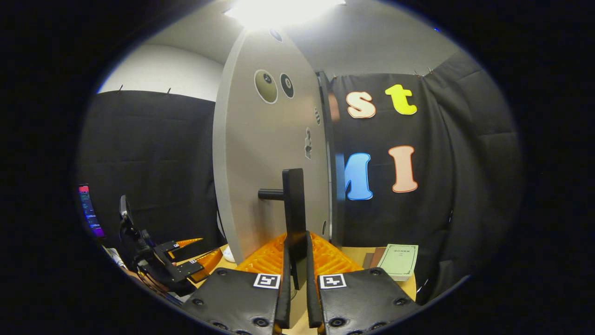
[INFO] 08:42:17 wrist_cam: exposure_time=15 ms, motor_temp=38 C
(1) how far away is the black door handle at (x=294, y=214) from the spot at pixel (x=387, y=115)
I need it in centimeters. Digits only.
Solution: 87.6
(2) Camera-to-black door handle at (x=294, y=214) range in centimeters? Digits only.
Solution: 10.9
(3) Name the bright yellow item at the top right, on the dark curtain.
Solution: It is a yellow letter "t".
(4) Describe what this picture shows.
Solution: A fisheye view from a gripper shows a grey door-like panel with a black handle, black curtains behind it with colourful letters on them, and another robotic gripper at the left.
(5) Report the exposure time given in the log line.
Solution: 15 ms
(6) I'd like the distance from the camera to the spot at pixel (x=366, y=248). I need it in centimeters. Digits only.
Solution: 69.3
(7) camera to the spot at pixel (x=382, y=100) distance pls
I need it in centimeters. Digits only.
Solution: 69.7
